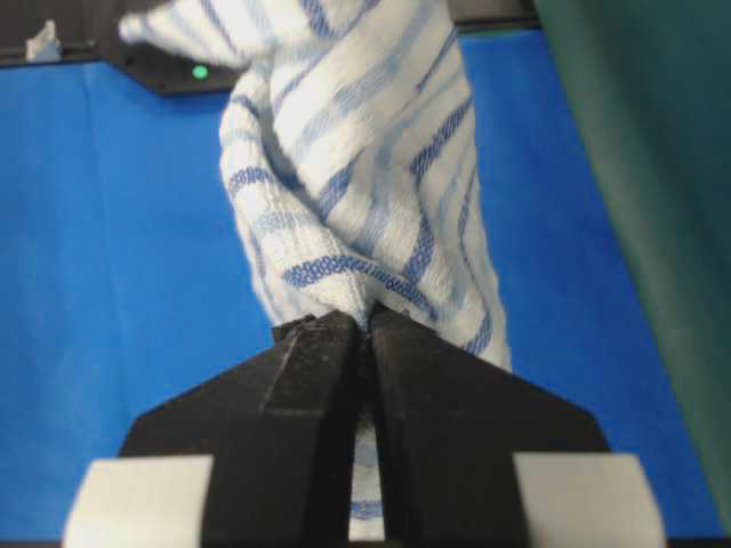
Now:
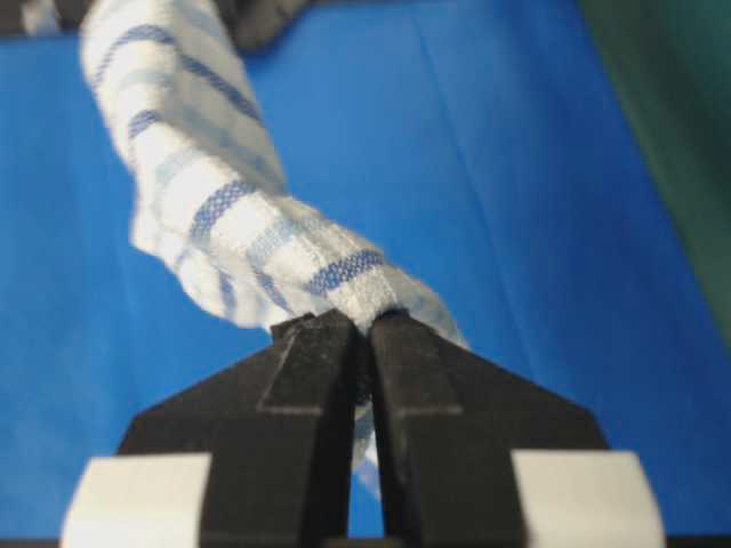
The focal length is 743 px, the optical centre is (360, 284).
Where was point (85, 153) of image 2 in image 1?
[80, 180]
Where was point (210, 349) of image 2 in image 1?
[193, 370]
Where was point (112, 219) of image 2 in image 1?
[105, 245]
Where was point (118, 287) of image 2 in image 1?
[110, 309]
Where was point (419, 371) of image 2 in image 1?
on the gripper
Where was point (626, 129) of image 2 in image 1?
[576, 177]
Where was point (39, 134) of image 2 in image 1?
[38, 160]
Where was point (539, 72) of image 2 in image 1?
[502, 119]
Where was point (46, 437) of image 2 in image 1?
[42, 446]
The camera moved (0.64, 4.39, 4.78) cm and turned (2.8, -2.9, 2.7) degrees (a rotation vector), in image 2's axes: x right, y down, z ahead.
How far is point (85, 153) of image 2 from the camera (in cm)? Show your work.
Match in image 1: (80, 180)
Lens distortion: small
With the camera's turn undone = (80, 180) rotated by (-2.8, 2.9, -2.7) degrees = (120, 230)
Parallax in y = 230 − 153 = 77 px
Pixels from centre = 230 − 284 = -54 px
Depth = (focal length × move down − pixels from centre × move ahead) ÷ parallax = (743 × 4.39 − (-54) × 4.78) ÷ 77 = (3261.77 − (-258.12)) ÷ 77 = 3519.89 ÷ 77 = 45.7 cm
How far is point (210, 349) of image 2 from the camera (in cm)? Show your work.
Match in image 1: (193, 370)
Lens distortion: small
With the camera's turn undone = (193, 370) rotated by (-2.8, 2.9, -2.7) degrees = (236, 413)
Parallax in y = 413 − 349 = 64 px
Pixels from centre = 413 − 284 = 129 px
Depth = (focal length × move down − pixels from centre × move ahead) ÷ parallax = (743 × 4.39 − 129 × 4.78) ÷ 64 = (3261.77 − 616.62) ÷ 64 = 2645.15 ÷ 64 = 41.3 cm
